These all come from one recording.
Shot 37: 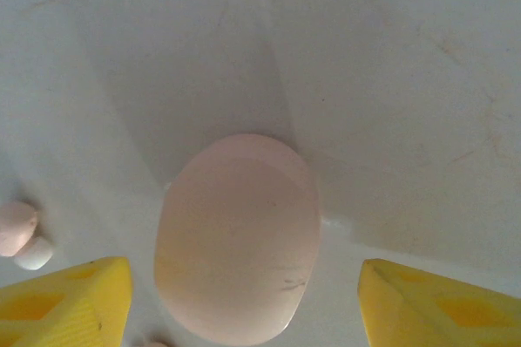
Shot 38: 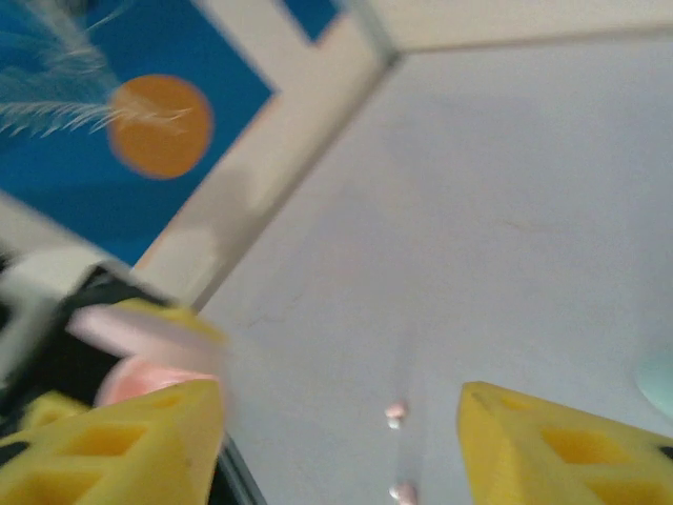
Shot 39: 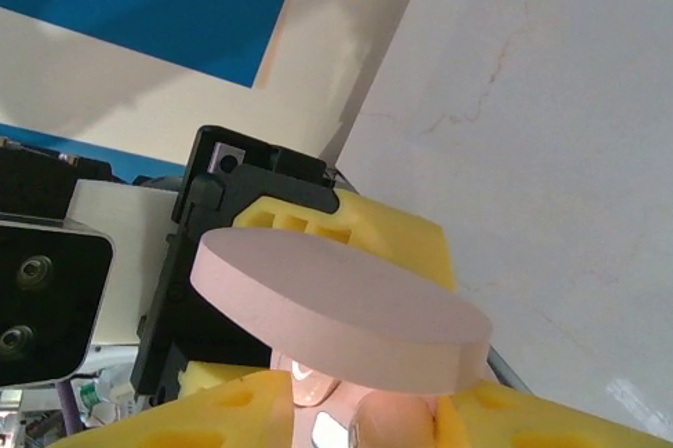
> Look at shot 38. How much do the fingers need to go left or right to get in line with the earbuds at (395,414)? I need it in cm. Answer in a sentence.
That's 5.8 cm to the right.
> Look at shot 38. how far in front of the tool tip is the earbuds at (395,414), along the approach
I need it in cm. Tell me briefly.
Something like 22.7 cm.
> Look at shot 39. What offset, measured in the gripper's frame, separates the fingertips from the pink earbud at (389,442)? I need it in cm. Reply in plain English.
Should be 0.4 cm to the right, 0.2 cm down and 0.8 cm back.
